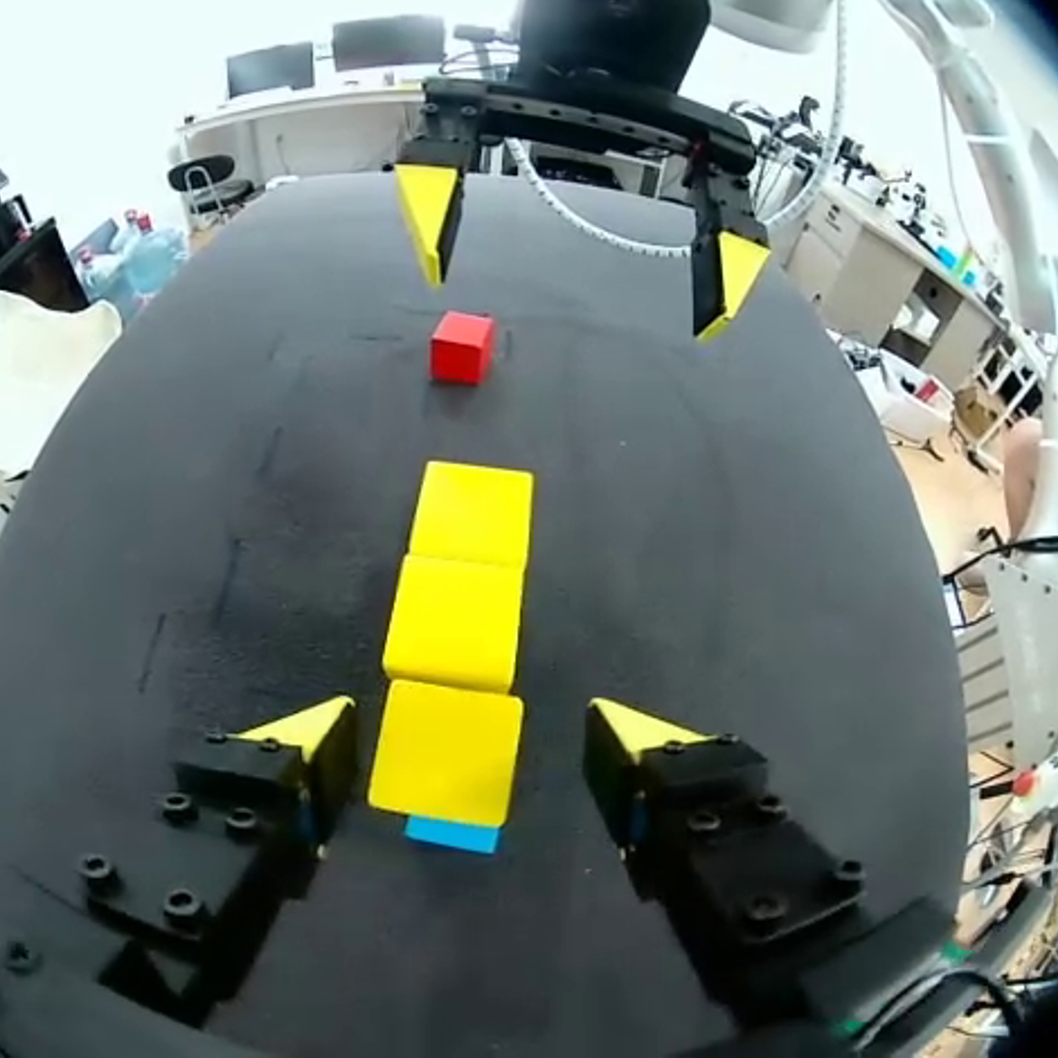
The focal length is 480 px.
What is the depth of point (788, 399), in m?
0.298
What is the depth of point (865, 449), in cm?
27.9
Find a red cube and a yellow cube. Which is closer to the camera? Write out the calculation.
Red cube: pixel (460, 359), depth: about 26.6 cm
Yellow cube: pixel (444, 759), depth: about 9.6 cm
Depths: 9.6 < 26.6
Closer: yellow cube
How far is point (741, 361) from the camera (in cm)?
31.6
